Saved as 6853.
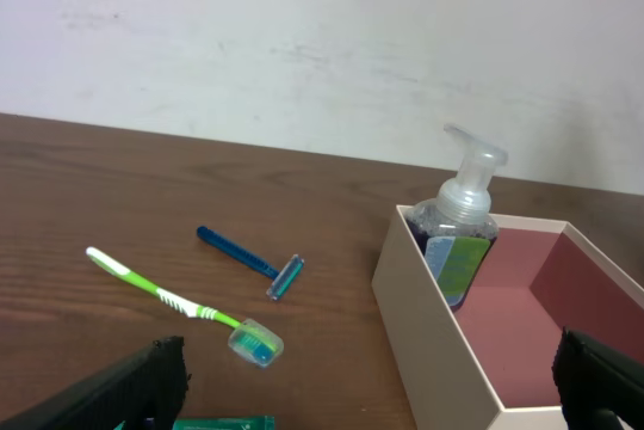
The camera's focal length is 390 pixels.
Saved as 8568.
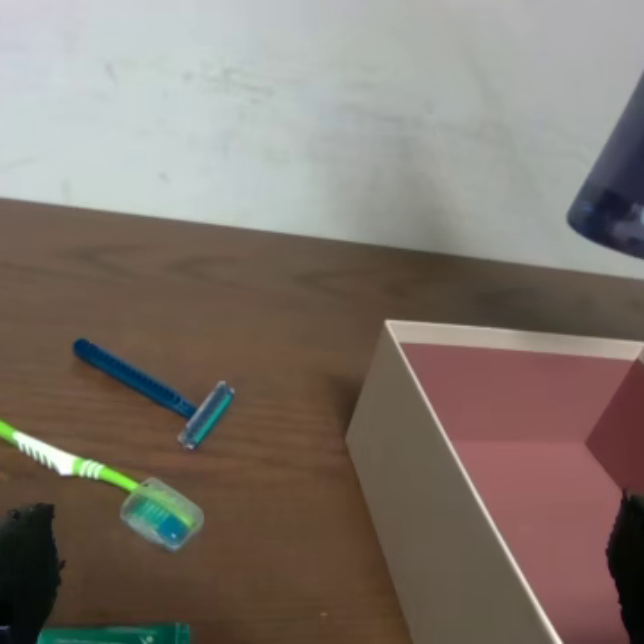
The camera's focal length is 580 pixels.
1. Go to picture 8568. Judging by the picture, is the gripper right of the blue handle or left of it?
Right.
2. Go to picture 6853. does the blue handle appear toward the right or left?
Left.
